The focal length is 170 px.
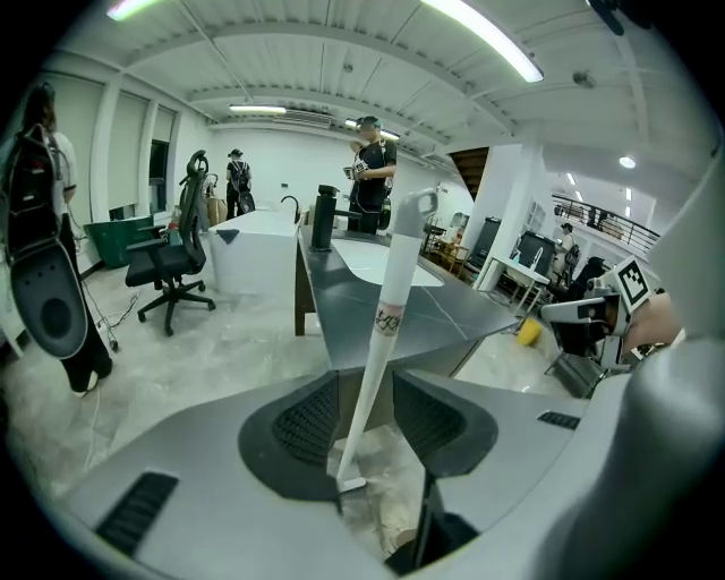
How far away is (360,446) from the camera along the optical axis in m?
0.61

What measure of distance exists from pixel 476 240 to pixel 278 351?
3502mm

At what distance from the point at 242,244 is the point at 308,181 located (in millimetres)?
3678

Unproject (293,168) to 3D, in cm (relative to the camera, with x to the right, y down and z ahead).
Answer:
(-177.0, -307.6, 361.9)

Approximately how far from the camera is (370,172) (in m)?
1.25

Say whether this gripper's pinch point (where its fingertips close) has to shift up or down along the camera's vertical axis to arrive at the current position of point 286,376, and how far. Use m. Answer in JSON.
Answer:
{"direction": "down", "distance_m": 0.434}

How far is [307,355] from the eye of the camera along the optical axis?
1.01 m

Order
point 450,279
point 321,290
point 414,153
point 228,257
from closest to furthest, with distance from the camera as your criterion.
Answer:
1. point 321,290
2. point 450,279
3. point 228,257
4. point 414,153

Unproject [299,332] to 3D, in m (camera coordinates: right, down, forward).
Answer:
(-0.444, 0.296, 1.121)

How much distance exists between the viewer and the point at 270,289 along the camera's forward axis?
1.42m

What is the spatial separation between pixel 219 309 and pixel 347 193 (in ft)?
13.80

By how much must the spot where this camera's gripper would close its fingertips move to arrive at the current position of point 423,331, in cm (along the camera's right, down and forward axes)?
(8.1, 0.9, 13.6)

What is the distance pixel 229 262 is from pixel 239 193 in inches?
85.00

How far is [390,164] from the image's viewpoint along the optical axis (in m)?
1.26

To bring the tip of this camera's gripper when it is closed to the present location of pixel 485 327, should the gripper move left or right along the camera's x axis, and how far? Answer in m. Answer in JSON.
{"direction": "right", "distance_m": 0.229}

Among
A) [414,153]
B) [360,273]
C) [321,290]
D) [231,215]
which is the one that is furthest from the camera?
[414,153]

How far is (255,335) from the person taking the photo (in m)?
1.03

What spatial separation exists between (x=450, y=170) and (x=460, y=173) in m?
0.78

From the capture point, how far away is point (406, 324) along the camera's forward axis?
25.4 centimetres

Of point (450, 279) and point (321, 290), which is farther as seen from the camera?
point (450, 279)

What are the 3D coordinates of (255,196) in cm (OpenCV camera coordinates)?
(-281.2, -241.8, 368.2)

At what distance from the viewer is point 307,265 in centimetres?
37.0

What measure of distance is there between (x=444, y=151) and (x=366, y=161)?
3.43 meters

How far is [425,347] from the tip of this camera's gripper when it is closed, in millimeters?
133

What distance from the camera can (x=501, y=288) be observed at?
2.31 m

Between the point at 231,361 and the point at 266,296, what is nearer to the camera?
the point at 231,361

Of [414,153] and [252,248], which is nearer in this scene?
[252,248]
